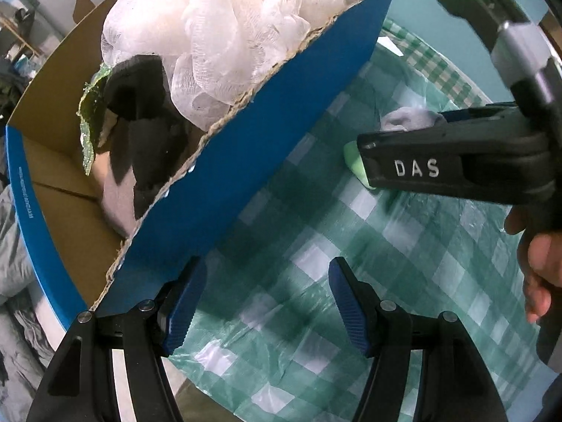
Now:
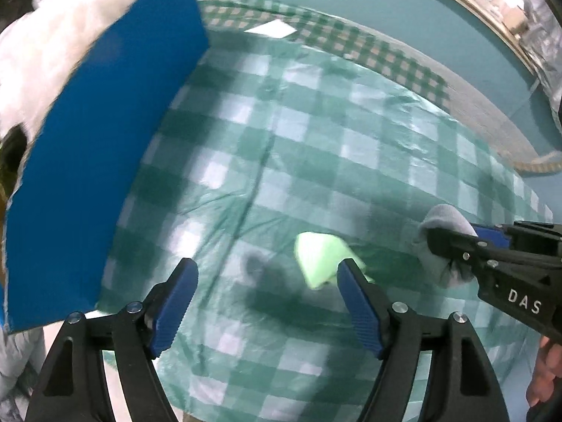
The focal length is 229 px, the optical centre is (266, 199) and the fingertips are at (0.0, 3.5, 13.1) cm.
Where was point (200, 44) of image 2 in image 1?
[366, 56]
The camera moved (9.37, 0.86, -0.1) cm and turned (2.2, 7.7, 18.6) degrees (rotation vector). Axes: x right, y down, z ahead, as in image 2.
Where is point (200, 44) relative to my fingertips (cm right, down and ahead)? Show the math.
Match in image 1: (366, 56)
Lens distortion: too large to triangulate
Estimated depth ≈ 19.4 cm
Right of the camera ≈ -6.9 cm
Down from the camera ≈ -16.3 cm
From the fingertips = (right, down, depth) - fingertips = (-6.9, -16.3, 19.4) - (0.0, 3.5, 13.1) = (-6.9, -19.8, 6.3) cm
Is that point where the fingertips would close? no
